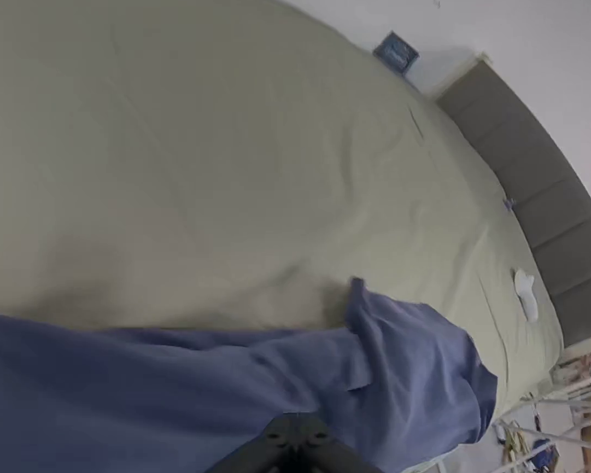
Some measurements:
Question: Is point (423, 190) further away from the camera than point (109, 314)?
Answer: Yes

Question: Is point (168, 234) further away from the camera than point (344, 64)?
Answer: No

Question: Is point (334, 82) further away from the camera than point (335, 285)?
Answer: Yes

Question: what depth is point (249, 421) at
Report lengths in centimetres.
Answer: 13.7

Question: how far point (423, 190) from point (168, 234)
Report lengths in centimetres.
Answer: 45.4

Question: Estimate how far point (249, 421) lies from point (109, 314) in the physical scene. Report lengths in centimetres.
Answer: 10.0

